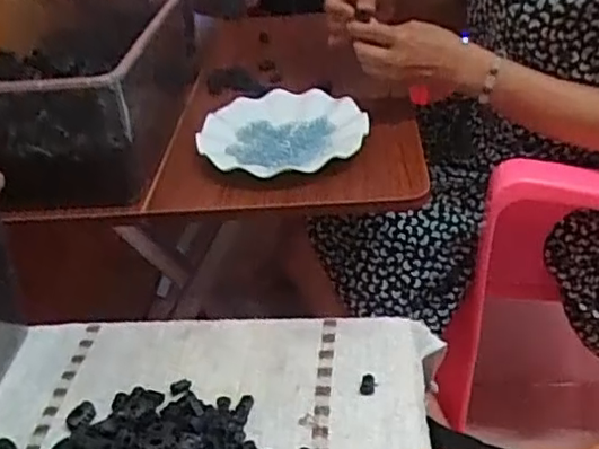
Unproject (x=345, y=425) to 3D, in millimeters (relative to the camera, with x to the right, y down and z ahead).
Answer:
(32, 140, 459)

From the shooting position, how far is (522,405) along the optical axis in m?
1.15

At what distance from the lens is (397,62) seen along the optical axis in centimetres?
71.2

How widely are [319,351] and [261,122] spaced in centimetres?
33.1

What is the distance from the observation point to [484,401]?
1.17 metres

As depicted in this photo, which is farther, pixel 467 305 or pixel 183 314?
pixel 183 314

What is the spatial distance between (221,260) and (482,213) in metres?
0.55

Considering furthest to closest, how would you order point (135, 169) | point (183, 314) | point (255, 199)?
point (183, 314) → point (135, 169) → point (255, 199)

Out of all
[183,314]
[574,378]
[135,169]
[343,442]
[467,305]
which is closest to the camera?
[343,442]

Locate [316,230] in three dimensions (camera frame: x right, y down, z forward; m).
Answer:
(0.022, 0.008, 0.864)

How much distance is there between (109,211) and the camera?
2.182 feet

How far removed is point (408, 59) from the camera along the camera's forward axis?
0.71m

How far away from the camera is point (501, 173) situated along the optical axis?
717 millimetres

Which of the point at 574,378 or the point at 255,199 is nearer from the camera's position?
the point at 255,199

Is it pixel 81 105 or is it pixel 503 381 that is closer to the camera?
pixel 81 105

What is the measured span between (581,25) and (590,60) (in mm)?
40

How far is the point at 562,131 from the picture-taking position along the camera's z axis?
706 millimetres

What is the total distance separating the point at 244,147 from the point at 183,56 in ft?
0.64

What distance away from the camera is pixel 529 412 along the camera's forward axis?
1160mm

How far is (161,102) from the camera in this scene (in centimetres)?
79.7

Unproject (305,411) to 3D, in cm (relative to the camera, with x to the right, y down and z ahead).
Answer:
(0.4, 13.2, 47.0)

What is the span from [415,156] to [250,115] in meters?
0.20

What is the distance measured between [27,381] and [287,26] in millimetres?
748
